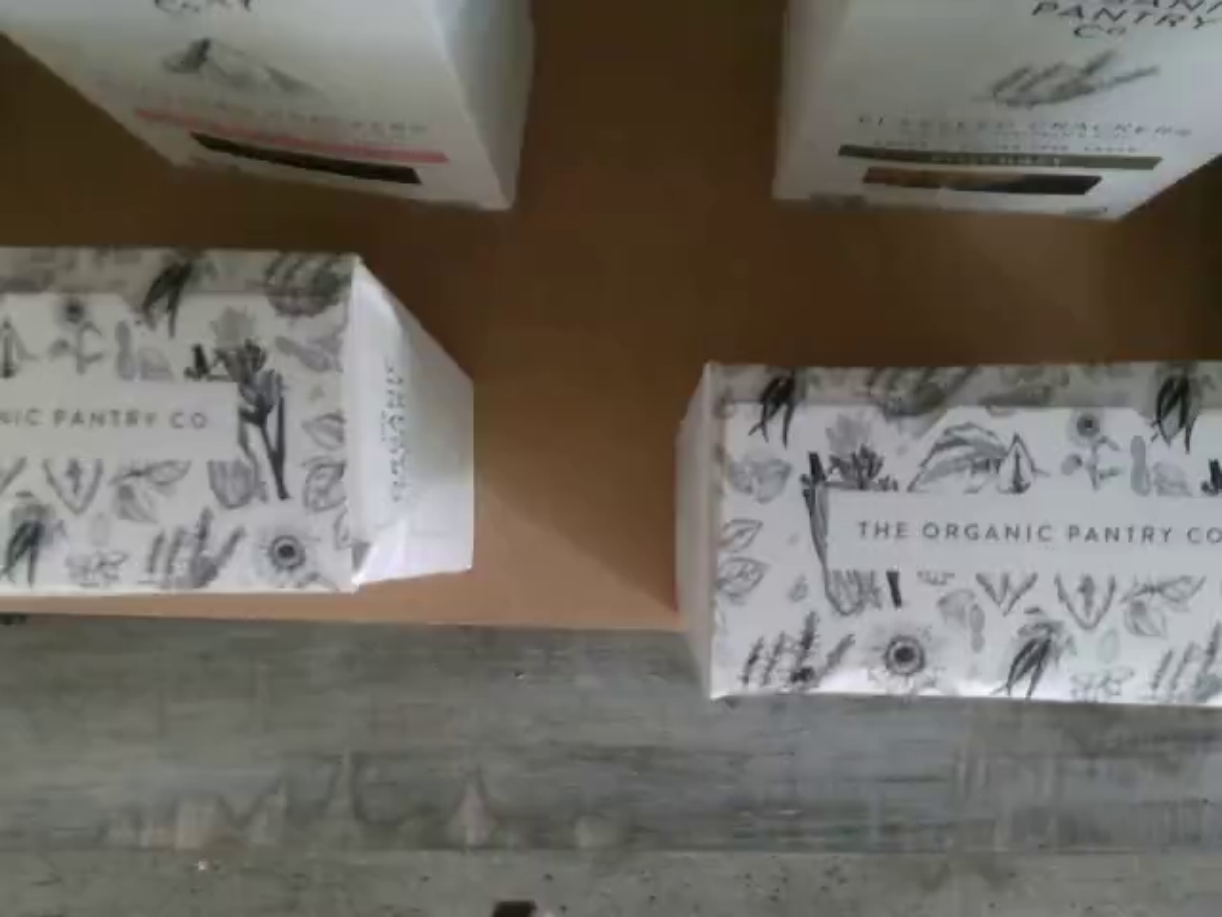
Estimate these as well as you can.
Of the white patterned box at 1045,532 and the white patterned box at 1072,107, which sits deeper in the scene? The white patterned box at 1072,107.
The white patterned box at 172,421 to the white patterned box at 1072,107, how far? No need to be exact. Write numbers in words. Two hundred thirty-nine millimetres.
